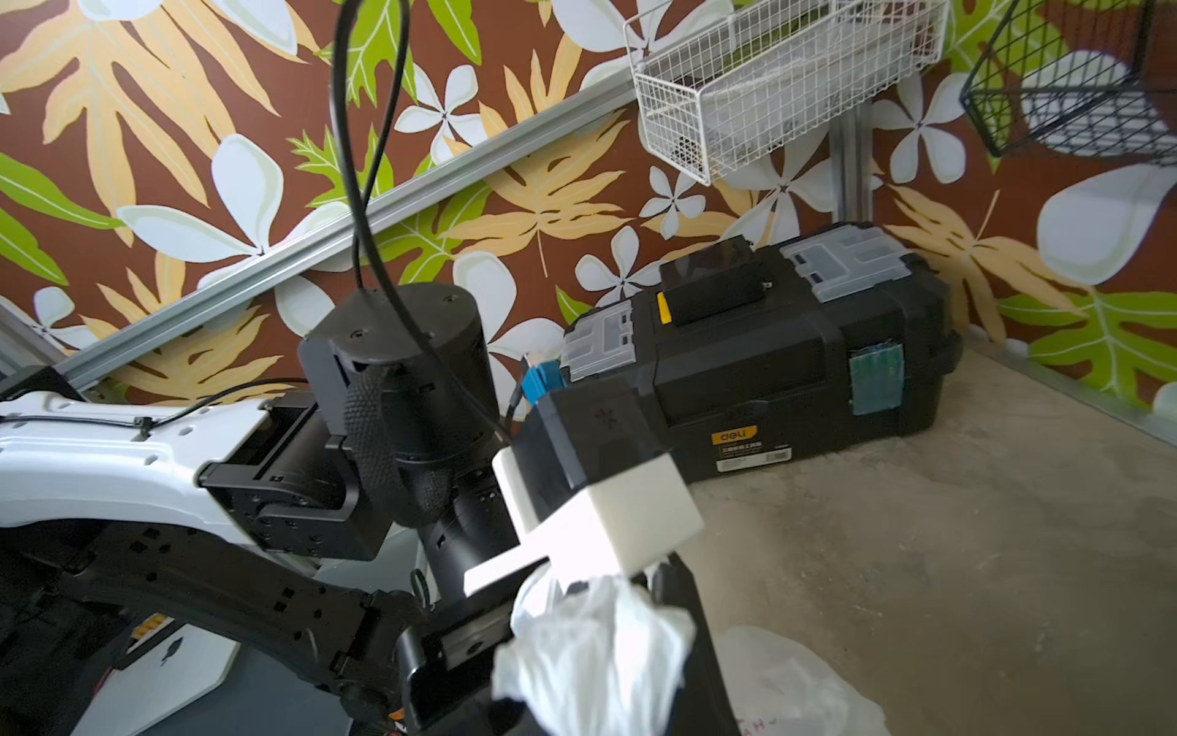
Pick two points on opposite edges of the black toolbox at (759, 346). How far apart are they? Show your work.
Physical span ≈ 24.8 cm
Endpoints: (735, 238), (785, 461)
Span in the image = √((785 - 735)² + (461 - 238)²) = 229 px
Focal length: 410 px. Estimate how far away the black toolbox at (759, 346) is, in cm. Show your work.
Distance = focal length · physical span / span in the image = 410 · 24.8 / 229 = 44.4 cm
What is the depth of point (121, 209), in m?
0.43
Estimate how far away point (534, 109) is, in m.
0.48
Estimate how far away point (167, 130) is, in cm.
41.2
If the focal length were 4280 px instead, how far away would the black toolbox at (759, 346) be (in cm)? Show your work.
Distance = focal length · physical span / span in the image = 4280 · 24.8 / 229 = 463.5 cm
